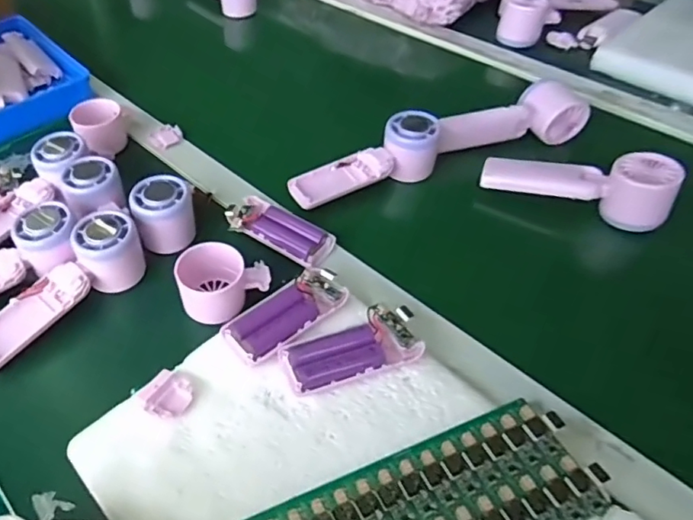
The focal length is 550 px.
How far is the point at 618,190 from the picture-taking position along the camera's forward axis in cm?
55.7

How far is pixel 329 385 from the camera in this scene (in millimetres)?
398

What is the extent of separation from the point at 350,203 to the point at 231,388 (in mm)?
292

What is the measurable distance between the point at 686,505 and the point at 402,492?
7.43 inches

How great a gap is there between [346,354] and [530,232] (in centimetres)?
28.4

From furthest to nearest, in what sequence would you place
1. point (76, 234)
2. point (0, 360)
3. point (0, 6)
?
point (0, 6) → point (76, 234) → point (0, 360)

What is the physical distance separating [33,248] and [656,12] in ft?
2.722

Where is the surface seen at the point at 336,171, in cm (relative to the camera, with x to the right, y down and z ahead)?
(-1.3, -9.1, 57.1)

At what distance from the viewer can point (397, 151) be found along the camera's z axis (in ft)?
1.884

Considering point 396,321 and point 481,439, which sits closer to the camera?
point 481,439

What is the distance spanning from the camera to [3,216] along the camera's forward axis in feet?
1.626

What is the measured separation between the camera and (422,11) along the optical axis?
0.805 m

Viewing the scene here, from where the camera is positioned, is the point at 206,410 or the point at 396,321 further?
the point at 396,321

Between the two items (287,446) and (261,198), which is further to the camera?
(261,198)

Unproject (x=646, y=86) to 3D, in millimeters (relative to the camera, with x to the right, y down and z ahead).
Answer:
(353, -208, 724)

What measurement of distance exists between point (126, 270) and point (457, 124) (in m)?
0.375

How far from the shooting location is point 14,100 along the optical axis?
0.609 metres

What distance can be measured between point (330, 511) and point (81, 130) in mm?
470

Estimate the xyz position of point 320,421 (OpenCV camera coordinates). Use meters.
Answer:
(-0.020, 0.116, 0.393)

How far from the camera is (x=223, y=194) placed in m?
0.555

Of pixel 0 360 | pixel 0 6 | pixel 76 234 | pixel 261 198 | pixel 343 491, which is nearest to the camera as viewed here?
pixel 343 491

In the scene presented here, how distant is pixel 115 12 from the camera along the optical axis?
4.199 feet

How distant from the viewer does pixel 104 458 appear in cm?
35.3
